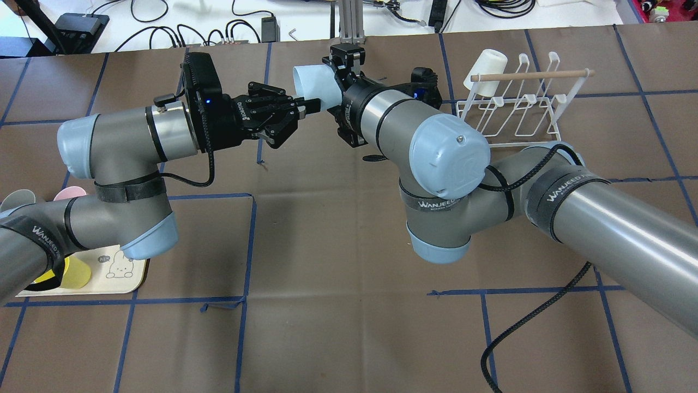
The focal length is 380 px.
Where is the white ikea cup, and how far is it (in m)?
(490, 61), 0.819 m
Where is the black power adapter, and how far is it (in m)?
(270, 29), 1.209 m
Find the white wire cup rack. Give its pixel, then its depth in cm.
(528, 109), 94.9 cm
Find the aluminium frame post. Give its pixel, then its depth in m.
(351, 31), 1.034 m
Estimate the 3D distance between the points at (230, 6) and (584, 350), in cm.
137.7
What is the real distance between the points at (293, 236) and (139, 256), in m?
0.371
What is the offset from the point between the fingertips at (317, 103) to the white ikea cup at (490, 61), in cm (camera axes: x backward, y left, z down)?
-23.7, -35.1, -14.7
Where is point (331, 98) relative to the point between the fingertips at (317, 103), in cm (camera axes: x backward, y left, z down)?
-0.7, -2.1, -0.9
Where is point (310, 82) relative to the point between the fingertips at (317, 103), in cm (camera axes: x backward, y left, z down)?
1.7, 1.0, -2.7
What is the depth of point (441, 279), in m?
0.793
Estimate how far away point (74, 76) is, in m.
1.090
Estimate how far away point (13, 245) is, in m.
0.430
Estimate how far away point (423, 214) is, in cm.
43.1
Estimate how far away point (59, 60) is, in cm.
111.7
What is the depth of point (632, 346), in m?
0.723
